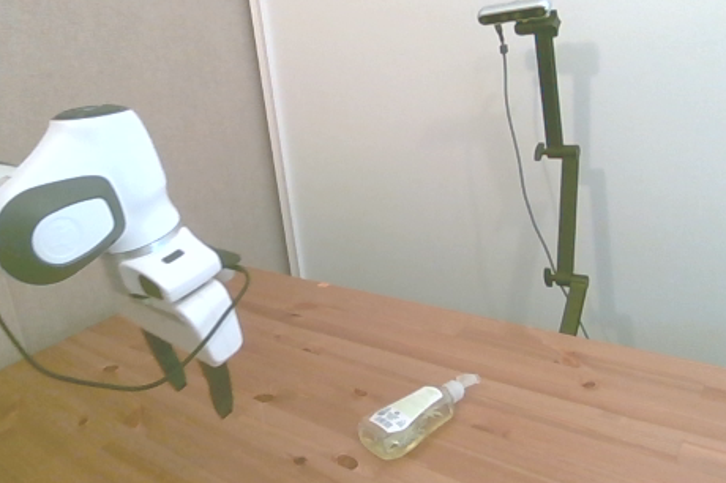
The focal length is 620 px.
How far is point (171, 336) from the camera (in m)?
0.64
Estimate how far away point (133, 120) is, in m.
0.57
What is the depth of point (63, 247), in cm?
51.4
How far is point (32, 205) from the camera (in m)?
0.50
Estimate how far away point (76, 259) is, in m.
0.52
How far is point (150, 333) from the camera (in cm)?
70.4
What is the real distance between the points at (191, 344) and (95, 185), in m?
0.19
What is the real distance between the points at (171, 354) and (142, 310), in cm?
8.2
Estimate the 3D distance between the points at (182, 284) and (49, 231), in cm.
12.4
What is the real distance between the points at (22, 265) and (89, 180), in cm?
8.6
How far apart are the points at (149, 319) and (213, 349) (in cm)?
11.7
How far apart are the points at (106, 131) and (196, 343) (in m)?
0.22
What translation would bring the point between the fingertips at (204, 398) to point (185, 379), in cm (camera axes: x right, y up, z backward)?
-2.7, 1.3, -2.8
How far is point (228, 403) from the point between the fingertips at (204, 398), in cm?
5.1
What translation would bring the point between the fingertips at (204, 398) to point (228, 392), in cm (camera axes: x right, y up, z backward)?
3.3, 2.1, 4.3
